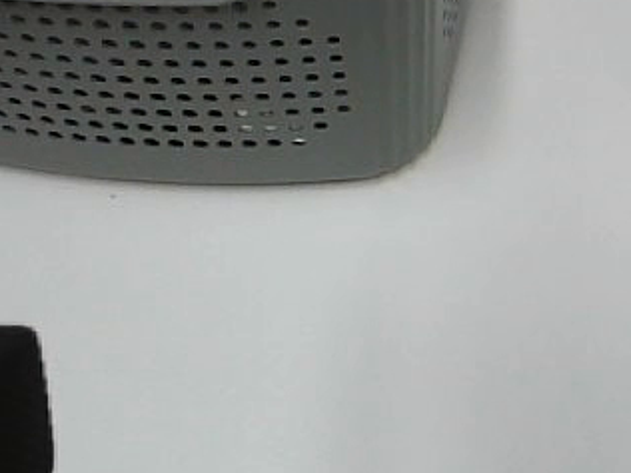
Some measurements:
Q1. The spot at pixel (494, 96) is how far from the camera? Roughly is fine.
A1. 46 cm.

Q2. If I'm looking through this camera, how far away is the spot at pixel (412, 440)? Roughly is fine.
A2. 38 cm.

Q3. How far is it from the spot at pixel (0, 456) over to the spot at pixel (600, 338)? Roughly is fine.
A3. 31 cm.

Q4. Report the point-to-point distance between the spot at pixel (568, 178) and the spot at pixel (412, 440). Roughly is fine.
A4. 14 cm.

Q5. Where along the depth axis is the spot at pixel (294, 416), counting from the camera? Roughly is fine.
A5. 39 cm.

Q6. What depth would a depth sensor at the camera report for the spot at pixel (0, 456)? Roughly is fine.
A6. 12 cm.

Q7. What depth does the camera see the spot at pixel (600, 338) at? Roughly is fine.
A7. 39 cm.

